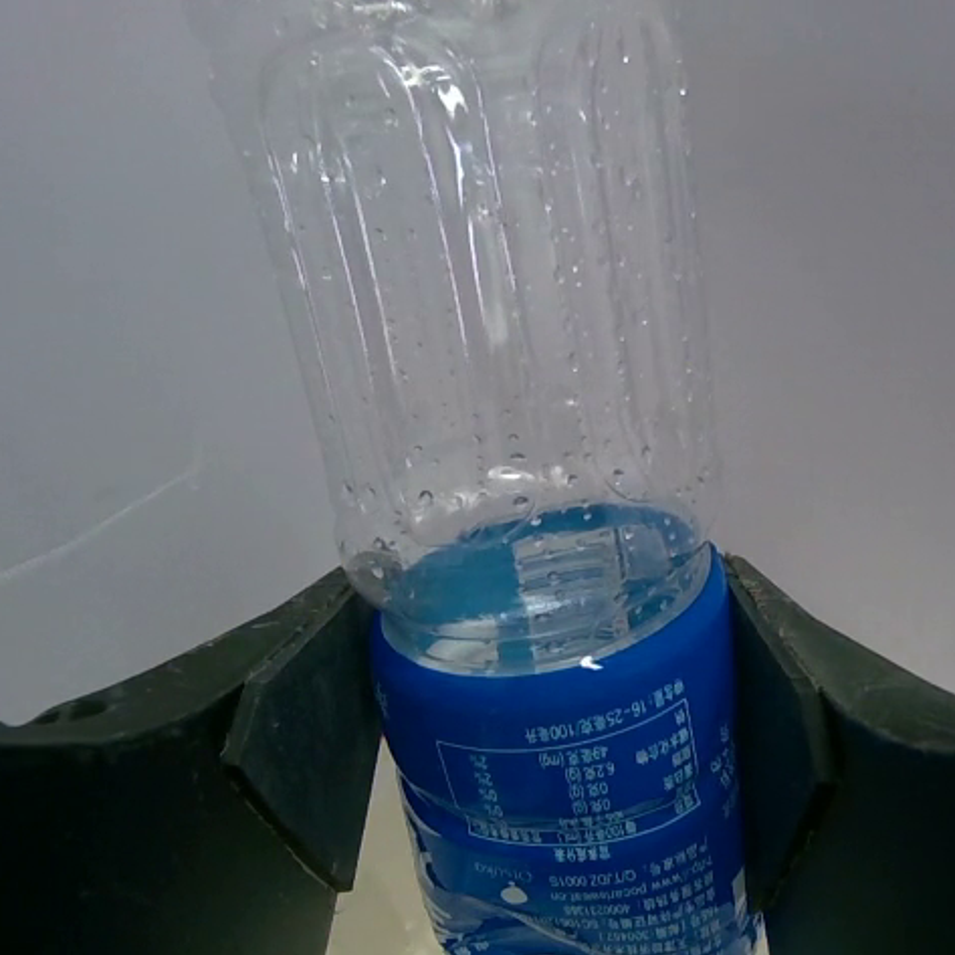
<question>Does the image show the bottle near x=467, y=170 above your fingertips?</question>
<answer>Yes</answer>
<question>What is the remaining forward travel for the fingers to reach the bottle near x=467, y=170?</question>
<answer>Approx. 6.4 cm</answer>
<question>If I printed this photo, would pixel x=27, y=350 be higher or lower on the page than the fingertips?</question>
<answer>Higher</answer>
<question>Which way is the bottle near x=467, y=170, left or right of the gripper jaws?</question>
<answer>Left</answer>
